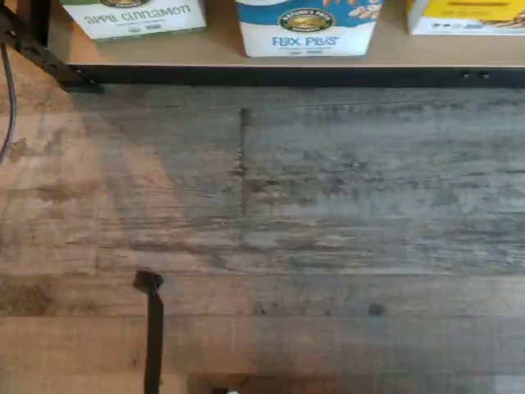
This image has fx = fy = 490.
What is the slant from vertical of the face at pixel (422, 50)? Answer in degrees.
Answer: 86°
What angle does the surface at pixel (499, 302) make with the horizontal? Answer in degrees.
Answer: 0°
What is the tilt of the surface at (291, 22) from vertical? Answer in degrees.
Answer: 5°
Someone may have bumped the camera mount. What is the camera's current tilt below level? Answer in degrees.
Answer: 83°
